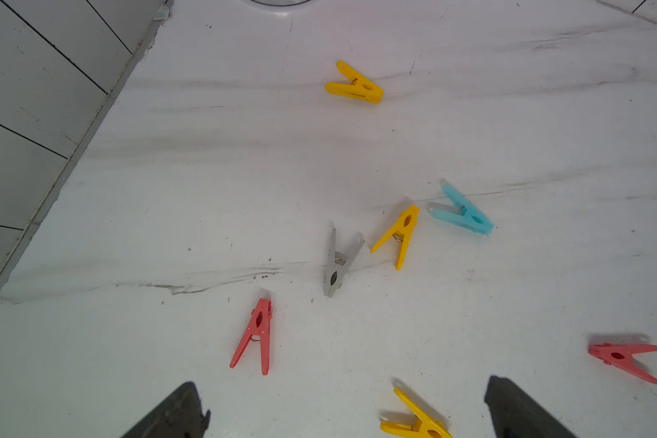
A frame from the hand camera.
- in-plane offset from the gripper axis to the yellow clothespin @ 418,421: 6.8 centimeters right, then 15.1 centimeters down
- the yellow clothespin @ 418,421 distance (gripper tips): 18.5 centimeters
